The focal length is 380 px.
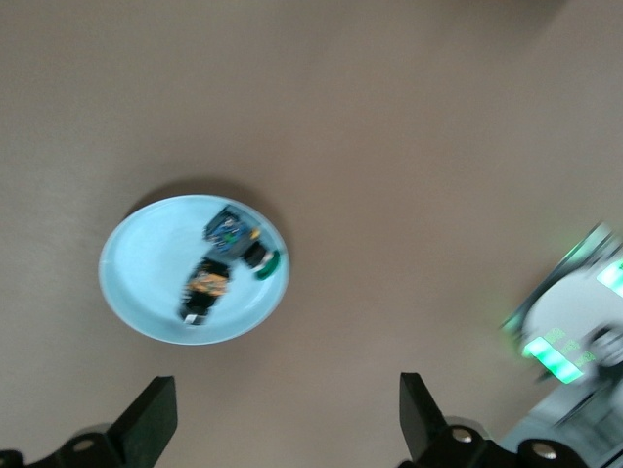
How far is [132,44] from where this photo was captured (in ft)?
0.996

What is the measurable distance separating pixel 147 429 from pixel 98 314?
0.339m

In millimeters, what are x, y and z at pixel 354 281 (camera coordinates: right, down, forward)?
(53, 59, 469)

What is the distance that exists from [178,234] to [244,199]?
0.251 feet

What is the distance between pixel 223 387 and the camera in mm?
503

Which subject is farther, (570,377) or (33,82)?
(570,377)

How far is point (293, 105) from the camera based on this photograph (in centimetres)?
35.4

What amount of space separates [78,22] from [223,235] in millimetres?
202

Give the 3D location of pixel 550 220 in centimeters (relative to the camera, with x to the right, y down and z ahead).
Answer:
(31.7, -1.7, 49.7)

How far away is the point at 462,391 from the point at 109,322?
0.553 metres

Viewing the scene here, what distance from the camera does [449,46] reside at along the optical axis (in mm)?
361

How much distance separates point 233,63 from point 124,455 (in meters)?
0.303

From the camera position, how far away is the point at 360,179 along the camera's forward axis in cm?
40.6

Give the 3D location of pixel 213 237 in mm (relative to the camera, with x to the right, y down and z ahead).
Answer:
(-94, 3, 366)

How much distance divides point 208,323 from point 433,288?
0.293m

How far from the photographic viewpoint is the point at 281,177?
0.385 m

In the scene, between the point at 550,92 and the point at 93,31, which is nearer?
the point at 93,31

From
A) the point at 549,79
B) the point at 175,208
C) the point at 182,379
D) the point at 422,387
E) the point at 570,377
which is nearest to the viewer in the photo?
the point at 422,387

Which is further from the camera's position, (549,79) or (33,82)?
(549,79)

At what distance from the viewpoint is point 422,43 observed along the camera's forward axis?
35.4 cm

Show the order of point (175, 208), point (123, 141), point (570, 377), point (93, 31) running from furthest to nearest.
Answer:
point (570, 377) → point (175, 208) → point (123, 141) → point (93, 31)

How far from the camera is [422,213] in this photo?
0.445 meters

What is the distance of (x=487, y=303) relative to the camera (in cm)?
54.5
